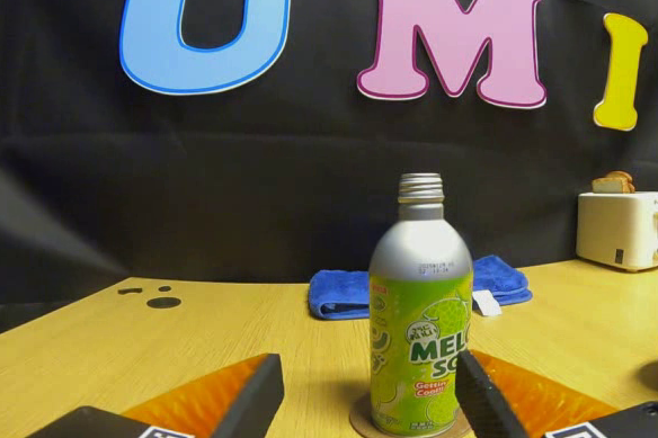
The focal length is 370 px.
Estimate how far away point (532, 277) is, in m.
0.542
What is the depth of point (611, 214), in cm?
54.4
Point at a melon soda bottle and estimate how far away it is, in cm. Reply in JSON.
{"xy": [419, 271], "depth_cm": 16.1}
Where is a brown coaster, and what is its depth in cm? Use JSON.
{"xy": [359, 414], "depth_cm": 19.5}
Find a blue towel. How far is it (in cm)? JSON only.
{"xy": [339, 285], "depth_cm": 45.6}
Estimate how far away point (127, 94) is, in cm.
42.3
